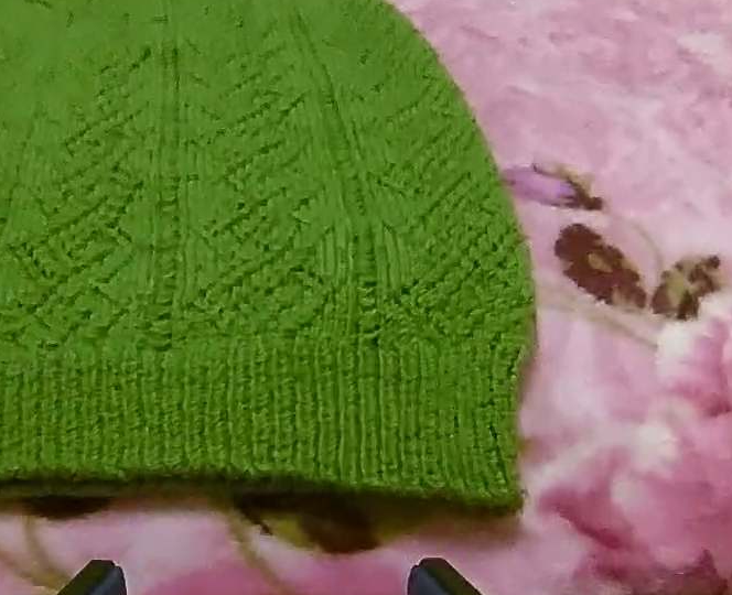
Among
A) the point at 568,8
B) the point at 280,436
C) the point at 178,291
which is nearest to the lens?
the point at 280,436

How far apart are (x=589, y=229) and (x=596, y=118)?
10.4cm

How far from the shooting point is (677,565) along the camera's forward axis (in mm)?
216

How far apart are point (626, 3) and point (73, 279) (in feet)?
1.50

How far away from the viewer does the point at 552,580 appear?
0.700ft

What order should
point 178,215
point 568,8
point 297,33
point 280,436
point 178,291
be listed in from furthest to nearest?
point 568,8 > point 297,33 > point 178,215 > point 178,291 > point 280,436

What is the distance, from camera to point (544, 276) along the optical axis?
29.7 centimetres

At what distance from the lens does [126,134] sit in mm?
359

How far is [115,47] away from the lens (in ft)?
1.48

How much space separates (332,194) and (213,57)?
0.16 meters

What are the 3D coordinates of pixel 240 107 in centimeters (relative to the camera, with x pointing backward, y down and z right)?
(-38.1, -9.1, -5.8)

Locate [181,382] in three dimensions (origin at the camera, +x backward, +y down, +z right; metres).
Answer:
(-0.241, 0.025, -0.055)

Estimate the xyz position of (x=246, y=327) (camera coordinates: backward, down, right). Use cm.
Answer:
(-25.8, 0.9, -3.8)

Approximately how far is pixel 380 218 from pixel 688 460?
0.14 meters

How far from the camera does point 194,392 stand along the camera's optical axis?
238 millimetres

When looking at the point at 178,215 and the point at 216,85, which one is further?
the point at 216,85

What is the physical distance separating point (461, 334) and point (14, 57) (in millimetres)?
350

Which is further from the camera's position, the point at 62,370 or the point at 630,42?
the point at 630,42

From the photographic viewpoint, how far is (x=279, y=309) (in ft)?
0.87

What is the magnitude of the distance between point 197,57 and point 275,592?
1.027ft

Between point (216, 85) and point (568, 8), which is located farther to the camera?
point (568, 8)

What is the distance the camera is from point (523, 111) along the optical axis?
15.71 inches

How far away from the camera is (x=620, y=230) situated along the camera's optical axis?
32.1 centimetres
